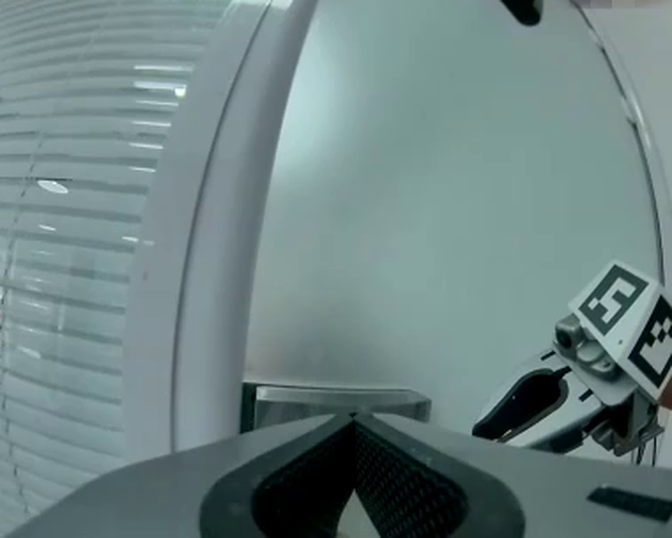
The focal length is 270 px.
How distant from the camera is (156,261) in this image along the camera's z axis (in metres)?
0.15

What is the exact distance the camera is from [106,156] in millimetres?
159

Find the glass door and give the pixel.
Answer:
(464,193)

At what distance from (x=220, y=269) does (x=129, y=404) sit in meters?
0.12

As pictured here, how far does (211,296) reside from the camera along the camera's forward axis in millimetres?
154

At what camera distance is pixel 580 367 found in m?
0.17

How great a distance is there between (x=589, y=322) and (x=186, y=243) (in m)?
0.31

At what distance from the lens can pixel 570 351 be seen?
0.609 ft

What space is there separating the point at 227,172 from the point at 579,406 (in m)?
0.31

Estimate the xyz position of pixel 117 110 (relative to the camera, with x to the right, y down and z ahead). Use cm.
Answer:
(-17.2, -12.7, 16.2)

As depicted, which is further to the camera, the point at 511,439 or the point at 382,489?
the point at 511,439

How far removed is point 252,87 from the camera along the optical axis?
17.3 cm

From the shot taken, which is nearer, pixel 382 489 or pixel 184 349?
pixel 382 489

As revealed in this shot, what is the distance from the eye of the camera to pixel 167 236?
15.3 cm

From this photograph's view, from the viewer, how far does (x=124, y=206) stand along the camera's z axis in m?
0.16

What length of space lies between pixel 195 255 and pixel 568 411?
0.957ft

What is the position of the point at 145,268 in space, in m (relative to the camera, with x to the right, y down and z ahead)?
(-0.121, -0.002, 0.150)

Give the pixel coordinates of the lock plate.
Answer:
(333,404)
